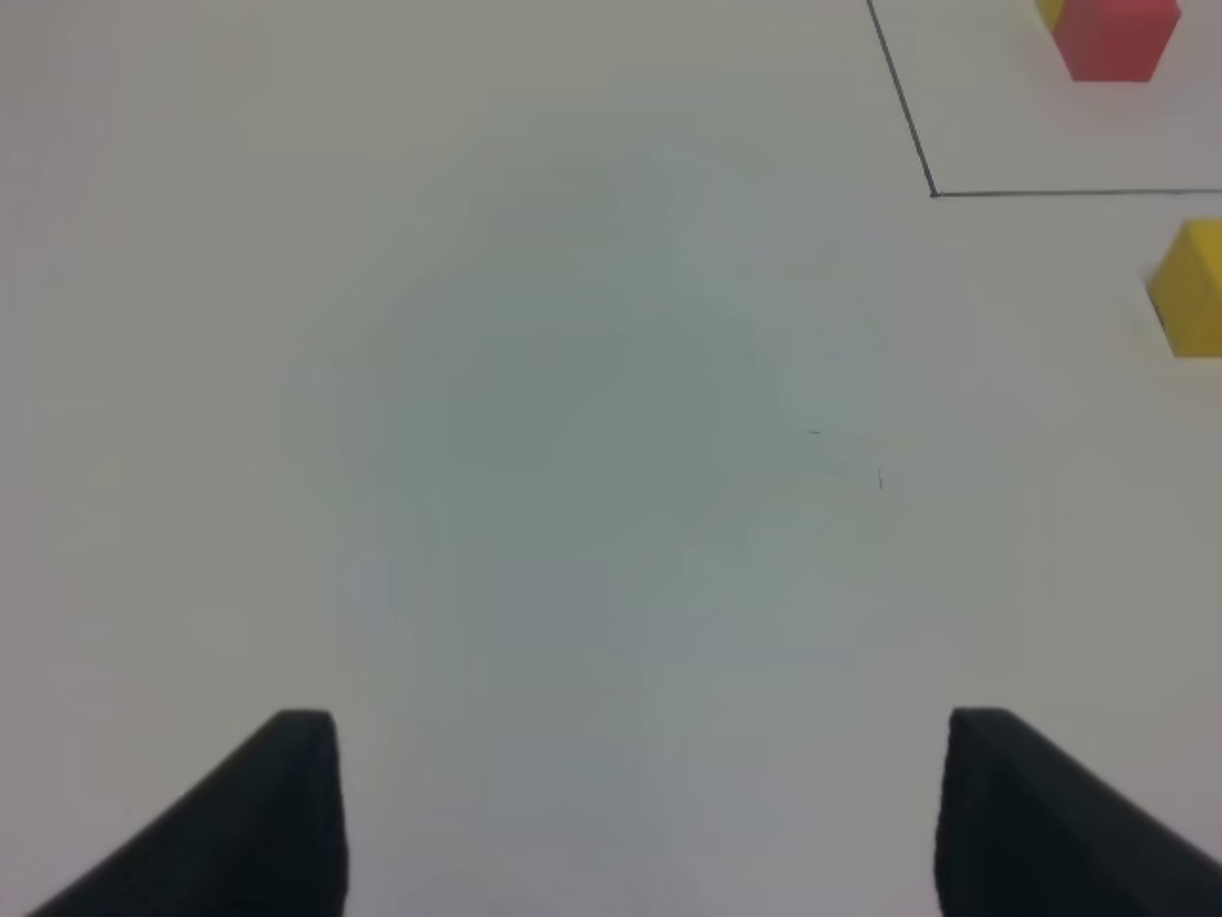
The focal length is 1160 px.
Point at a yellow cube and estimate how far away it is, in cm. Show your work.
Location: (1194, 287)
Edge pixels: (1184, 224), (1184, 358)
Apparent span = 358 - 224 = 134 px
Real span ≈ 5.2 cm
Distance = focal length · real span / apparent span = 1160 · 5.2 / 134 = 45.0 cm
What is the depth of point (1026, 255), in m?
0.490
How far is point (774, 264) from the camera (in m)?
0.482
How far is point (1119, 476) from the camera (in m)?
0.425
